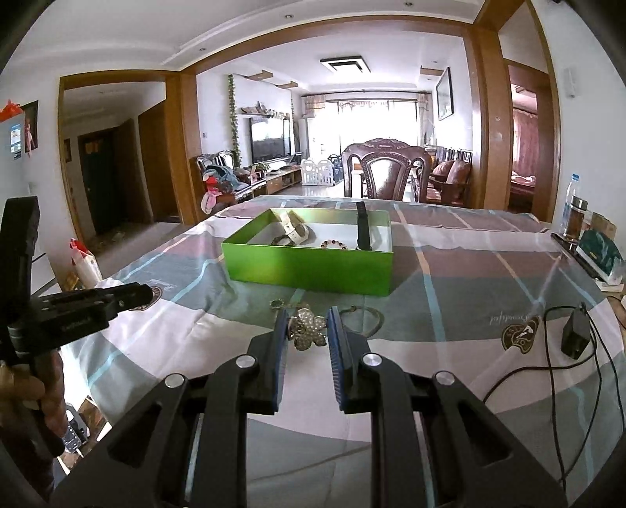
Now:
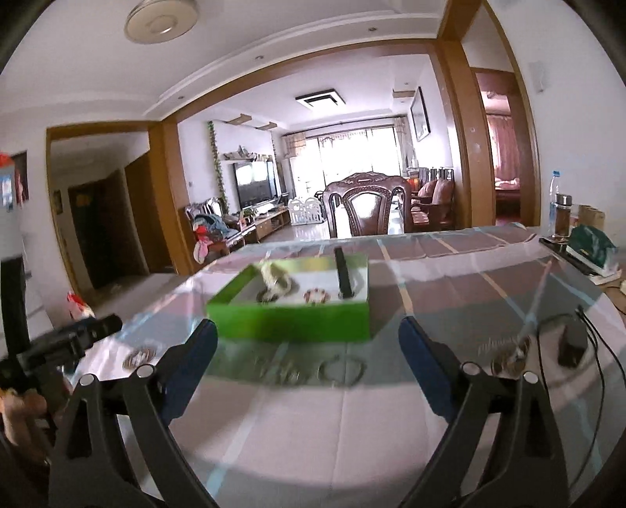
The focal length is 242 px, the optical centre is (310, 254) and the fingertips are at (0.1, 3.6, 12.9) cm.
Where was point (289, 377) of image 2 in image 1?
[305, 322]
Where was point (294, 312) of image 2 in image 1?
[312, 257]
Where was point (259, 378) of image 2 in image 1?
[274, 320]
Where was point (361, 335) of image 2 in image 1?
[379, 290]
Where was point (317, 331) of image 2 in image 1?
[335, 280]
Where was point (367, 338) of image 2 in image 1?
[385, 293]
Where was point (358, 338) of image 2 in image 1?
[375, 292]
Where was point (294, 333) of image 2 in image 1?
[310, 280]
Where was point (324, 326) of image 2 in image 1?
[342, 275]
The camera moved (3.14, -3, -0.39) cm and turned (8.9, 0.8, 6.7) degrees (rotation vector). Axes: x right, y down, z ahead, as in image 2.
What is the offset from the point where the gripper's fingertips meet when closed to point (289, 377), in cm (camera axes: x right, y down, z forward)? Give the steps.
Match in image 1: (305, 322)
Lens distortion: too large to triangulate
Depth by eye ≈ 29.8 cm
Right of the camera ≈ -2.8 cm
Down from the camera ≈ 16.9 cm
Offset = (right, down, depth) - fingertips = (-2.8, 16.9, 29.8) - (0.1, 3.6, 12.9) = (-2.9, 13.3, 16.9) cm
If I closed now, would that point be between the fingertips? no
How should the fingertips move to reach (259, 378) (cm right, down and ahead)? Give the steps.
Match in image 1: (274, 320)
Lens distortion: too large to triangulate
Depth by eye ≈ 30.1 cm
Right of the camera ≈ -7.0 cm
Down from the camera ≈ 17.5 cm
Offset = (right, down, depth) - fingertips = (-7.0, 17.5, 30.1) - (0.1, 3.6, 12.9) = (-7.1, 13.9, 17.2) cm
If I closed now, would that point be between the fingertips? no
